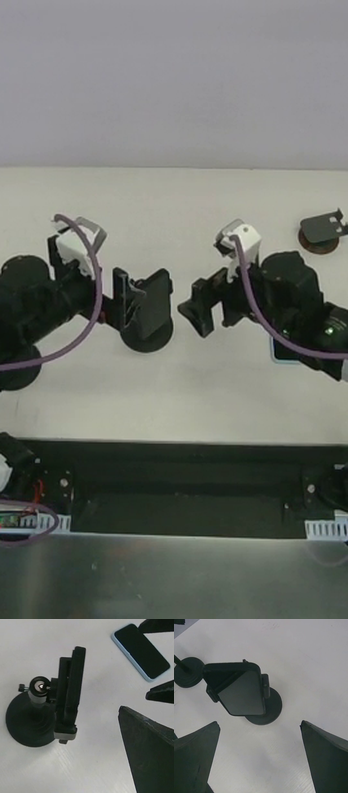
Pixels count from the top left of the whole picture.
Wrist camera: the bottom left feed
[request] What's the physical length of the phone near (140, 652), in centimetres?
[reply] 14.1 cm
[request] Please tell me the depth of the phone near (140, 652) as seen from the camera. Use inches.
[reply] 19.1 in
